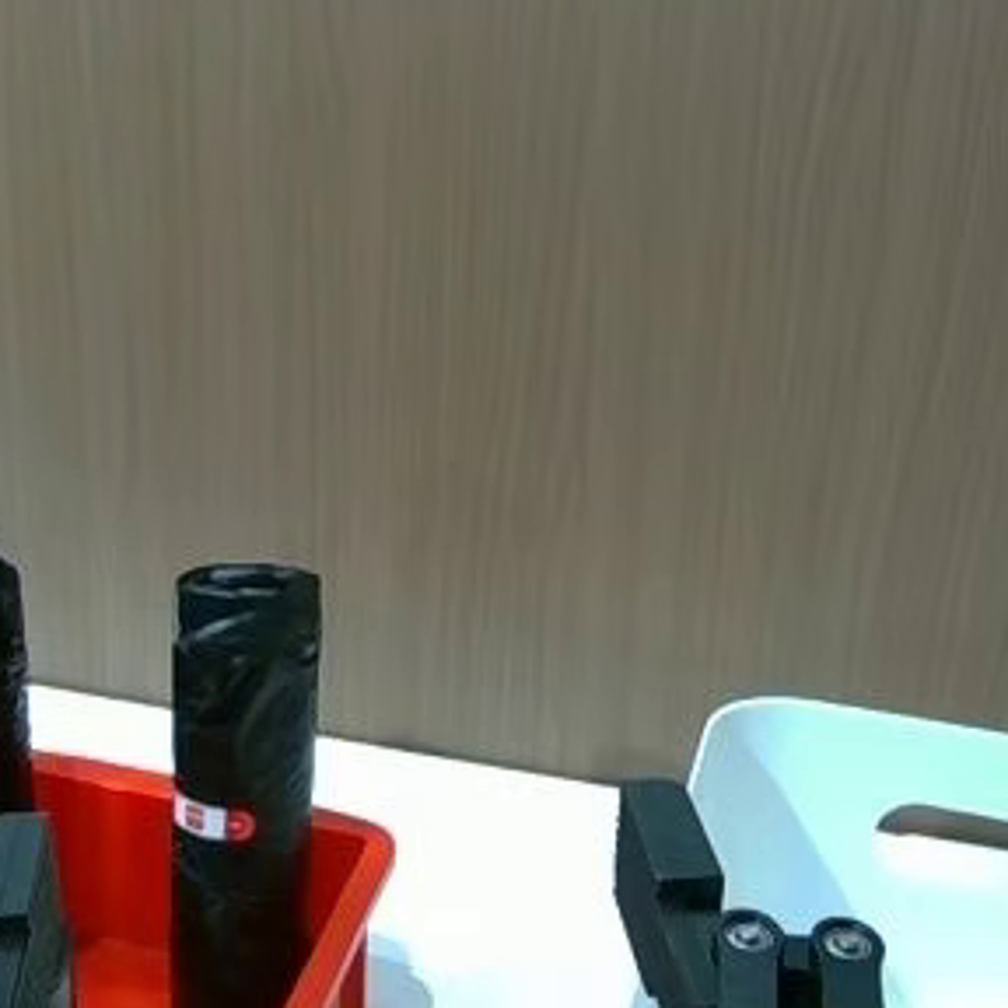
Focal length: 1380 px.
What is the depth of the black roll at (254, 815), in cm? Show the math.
Actual size ≈ 4.1 cm
Edges: (177, 814), (306, 816)
Size in the image = √((306 - 177)² + (816 - 814)²) = 129 px
Depth = focal length × actual size / size in the image = 1380 × 4.1 / 129 = 43.9 cm
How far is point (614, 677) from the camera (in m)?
0.607
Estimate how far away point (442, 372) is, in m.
0.585
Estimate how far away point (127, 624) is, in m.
0.677
